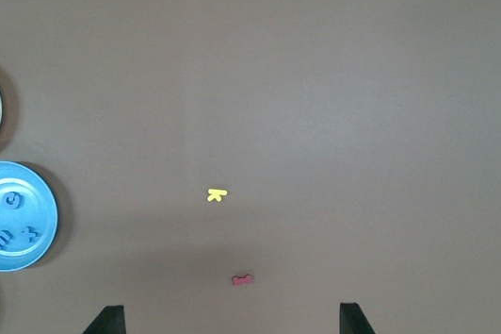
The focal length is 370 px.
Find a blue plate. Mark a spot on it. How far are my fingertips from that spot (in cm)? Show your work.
Where the fingertips would meet: at (232, 310), depth ≈ 16.4 cm
Blue plate: at (4, 204), depth ≈ 66.2 cm
Ahead = object depth - fingertip depth = 66.2 - 16.4 = 49.8 cm
Right of the fingertips ≈ -45.1 cm
Down from the fingertips ≈ -1.2 cm
Straight-line distance = √(ahead² + right² + down²) = √(49.8² + (-45.1)² + (-1.2)²) = 67.2 cm
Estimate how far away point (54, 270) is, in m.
0.67
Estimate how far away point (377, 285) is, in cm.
66.3
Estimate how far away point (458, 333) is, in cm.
66.4
